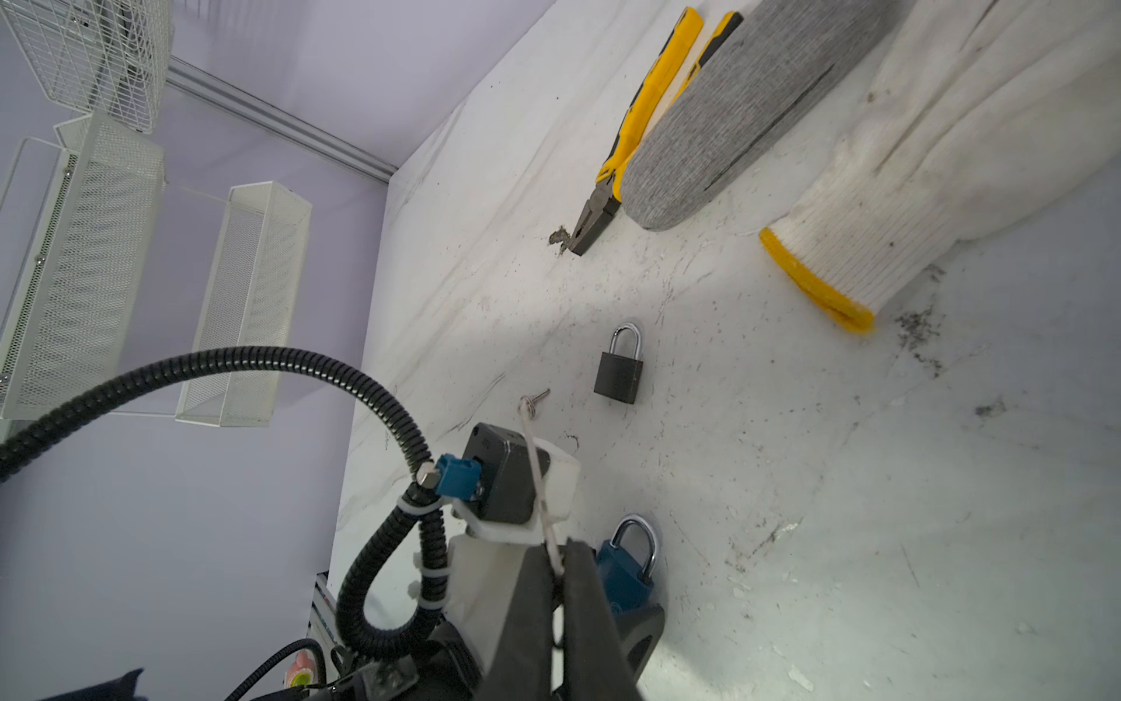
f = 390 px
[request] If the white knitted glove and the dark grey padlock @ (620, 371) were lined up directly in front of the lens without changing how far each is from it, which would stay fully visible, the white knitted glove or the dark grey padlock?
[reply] The white knitted glove
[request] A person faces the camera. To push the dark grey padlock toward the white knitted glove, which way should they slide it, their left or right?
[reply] Left
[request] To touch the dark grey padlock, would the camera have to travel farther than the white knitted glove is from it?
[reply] Yes
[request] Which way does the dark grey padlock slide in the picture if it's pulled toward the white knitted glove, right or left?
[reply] Right
